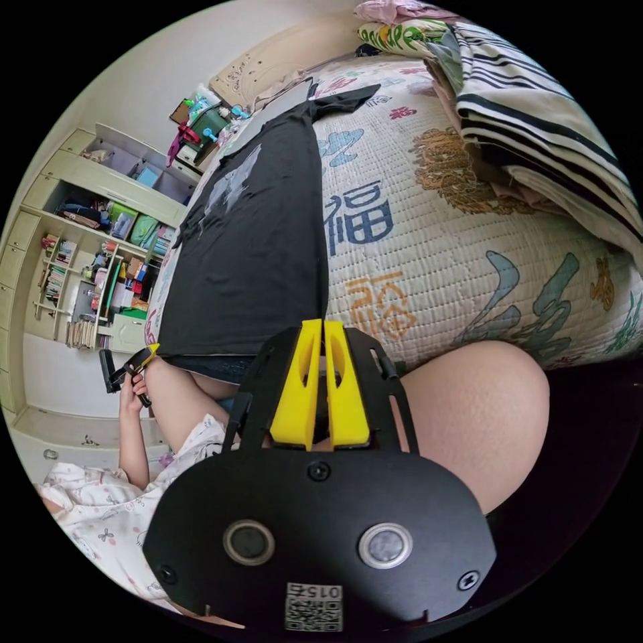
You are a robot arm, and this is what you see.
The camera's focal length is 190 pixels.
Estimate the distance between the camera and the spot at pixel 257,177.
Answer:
34.4 cm.
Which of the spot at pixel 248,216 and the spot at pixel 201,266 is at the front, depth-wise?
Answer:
The spot at pixel 248,216.
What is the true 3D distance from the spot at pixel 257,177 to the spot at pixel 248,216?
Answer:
13.4 cm.
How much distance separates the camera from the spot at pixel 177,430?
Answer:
39.4 cm.
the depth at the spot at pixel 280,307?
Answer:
23.9 cm.
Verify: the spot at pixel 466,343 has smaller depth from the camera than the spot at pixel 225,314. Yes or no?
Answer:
Yes.
